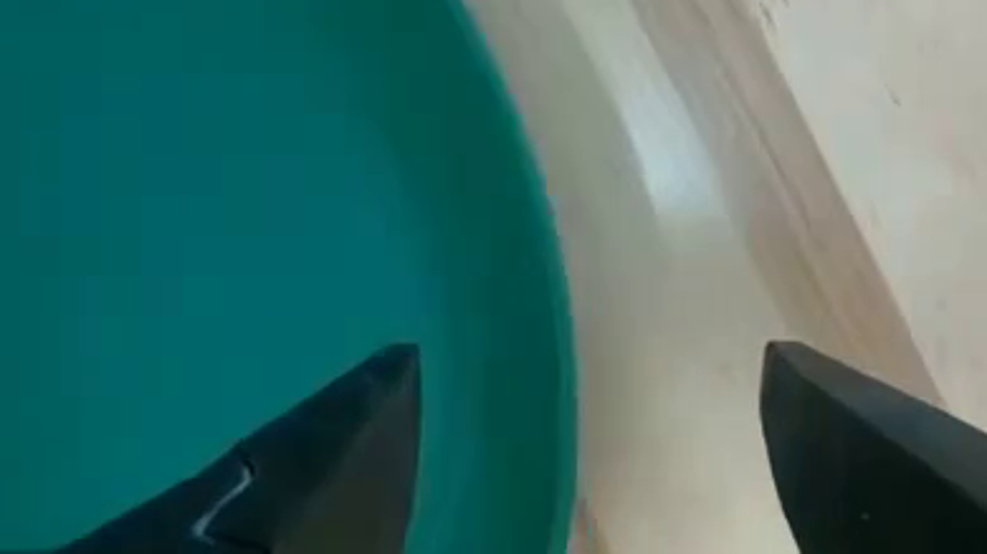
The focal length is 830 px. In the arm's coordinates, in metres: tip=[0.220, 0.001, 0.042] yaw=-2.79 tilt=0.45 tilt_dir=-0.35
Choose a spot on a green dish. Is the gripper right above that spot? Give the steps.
Green dish: at (137, 170)
Where the gripper would land: (693, 317)
Gap right in the picture ≈ -0.123 m
Gap up in the picture ≈ 0.027 m
Picture right, in the arm's axes = (cos(yaw), sin(yaw)) = (cos(-2.79), sin(-2.79)) = (-0.939, -0.344)
Picture up, in the arm's axes = (-sin(yaw), cos(yaw)) = (0.344, -0.939)
Move = gap right × picture right + gap up × picture up = -0.123 × (-0.939, -0.344) + 0.027 × (0.344, -0.939) = (0.125, 0.017) m
Target = tip + move = (0.220, 0.001) + (0.125, 0.017) = (0.345, 0.018) m
Length of the move = √(0.125² + 0.017²) = 0.126 m
Lined up (within 0.02 m)? 0.126 ≥ 0.02, so no
